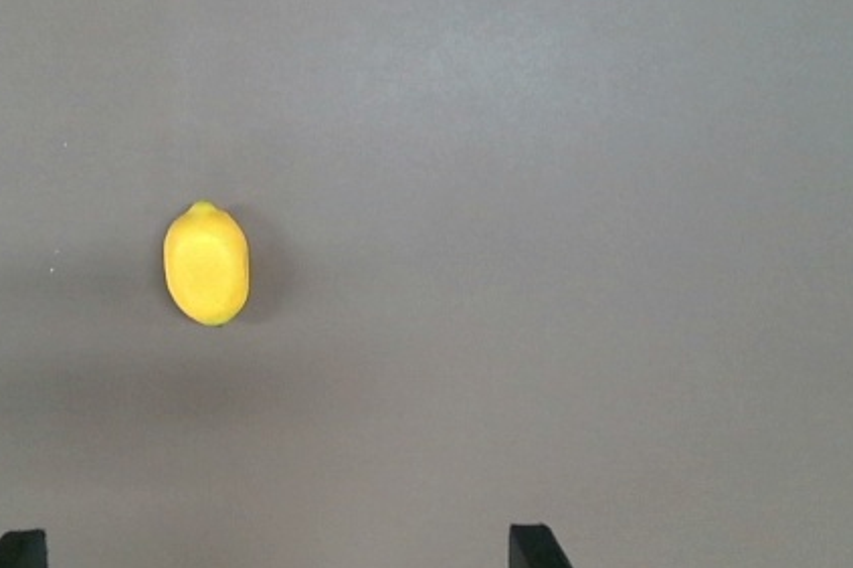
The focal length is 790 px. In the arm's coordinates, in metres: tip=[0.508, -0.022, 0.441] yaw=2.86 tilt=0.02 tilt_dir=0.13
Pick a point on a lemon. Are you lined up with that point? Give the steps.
Lemon: at (207, 247)
Where the gripper would land: (323, 261)
Error right in the image ~ -0.079 m
Error up in the image ~ 0.019 m
Image right, in the arm's axes = (cos(yaw), sin(yaw)) = (cos(2.86), sin(2.86)) = (-0.961, 0.278)
Image up, in the arm's axes = (-sin(yaw), cos(yaw)) = (-0.278, -0.961)
Move = error right * image right + error up * image up = -0.079 * (-0.961, 0.278) + 0.019 * (-0.278, -0.961) = (0.071, -0.040) m
Target = tip + move = (0.508, -0.022) + (0.071, -0.040) = (0.579, -0.062) m
Distance to move = sqrt(0.071**2 + (-0.040)**2) = 0.081 m
Lined up (within 0.02 m)? 0.081 >= 0.02, so no
